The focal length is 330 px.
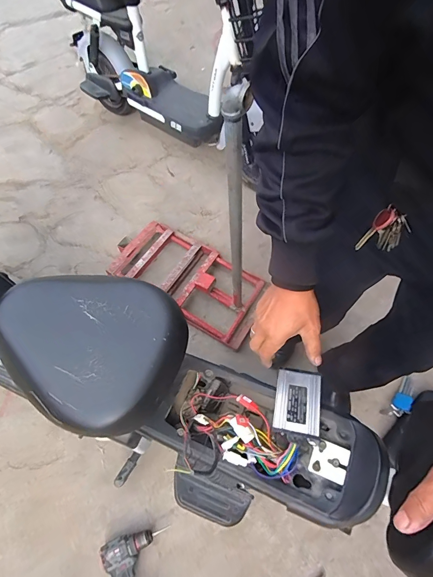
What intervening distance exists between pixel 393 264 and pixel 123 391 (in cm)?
48.7

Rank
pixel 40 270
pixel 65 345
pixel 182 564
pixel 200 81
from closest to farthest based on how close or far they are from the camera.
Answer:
pixel 65 345 → pixel 182 564 → pixel 40 270 → pixel 200 81

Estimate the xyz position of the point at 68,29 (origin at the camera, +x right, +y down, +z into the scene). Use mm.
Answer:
(-922, -1621, 2079)

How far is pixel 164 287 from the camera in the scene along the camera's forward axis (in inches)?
49.21

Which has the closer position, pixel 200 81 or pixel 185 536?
pixel 185 536

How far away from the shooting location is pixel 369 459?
0.483 meters

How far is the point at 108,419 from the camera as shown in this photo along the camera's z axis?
412 millimetres

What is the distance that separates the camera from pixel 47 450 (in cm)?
104.4

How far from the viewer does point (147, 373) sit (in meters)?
0.431

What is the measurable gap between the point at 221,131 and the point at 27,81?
1363 millimetres

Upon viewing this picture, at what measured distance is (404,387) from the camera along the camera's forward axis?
42.94 inches

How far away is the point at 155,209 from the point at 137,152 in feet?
1.260

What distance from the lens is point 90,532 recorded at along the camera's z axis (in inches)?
36.90

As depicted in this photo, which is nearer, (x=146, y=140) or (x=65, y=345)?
(x=65, y=345)

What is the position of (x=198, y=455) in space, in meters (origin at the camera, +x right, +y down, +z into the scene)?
(-0.028, 0.265, 0.527)

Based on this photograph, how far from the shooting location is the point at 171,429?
559mm

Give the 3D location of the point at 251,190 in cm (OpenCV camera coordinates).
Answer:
(13.9, -38.9, 131.4)

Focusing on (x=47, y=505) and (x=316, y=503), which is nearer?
(x=316, y=503)

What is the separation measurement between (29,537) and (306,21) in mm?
1280

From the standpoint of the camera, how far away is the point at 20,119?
1801 millimetres

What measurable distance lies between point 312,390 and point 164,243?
3.167ft

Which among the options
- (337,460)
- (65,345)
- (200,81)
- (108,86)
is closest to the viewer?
(65,345)

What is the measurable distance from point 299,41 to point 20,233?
148.6 centimetres
